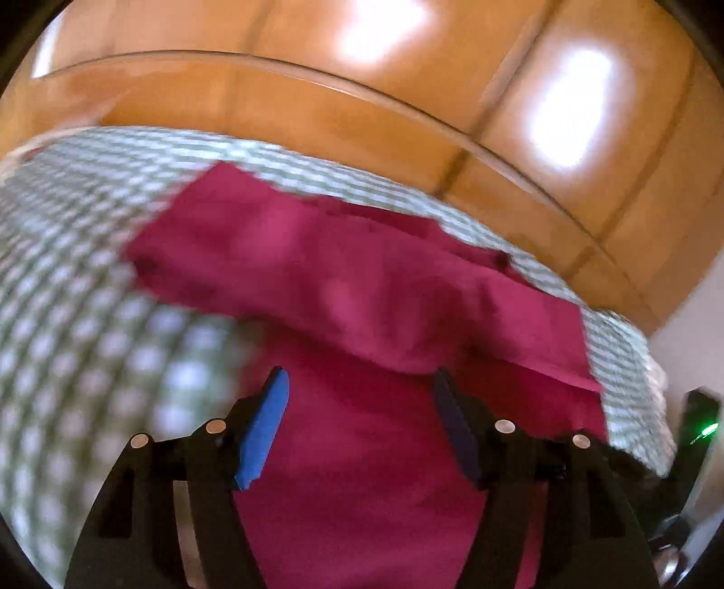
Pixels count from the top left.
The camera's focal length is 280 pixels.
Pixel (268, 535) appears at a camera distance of 8.2 centimetres.
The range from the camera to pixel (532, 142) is 35.0 centimetres.
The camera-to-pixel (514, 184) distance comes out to 40.8 centimetres.
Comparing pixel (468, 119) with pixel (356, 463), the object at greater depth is pixel (468, 119).
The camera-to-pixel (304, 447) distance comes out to 11.9 centimetres.
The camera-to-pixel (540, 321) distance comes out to 27.4 centimetres.
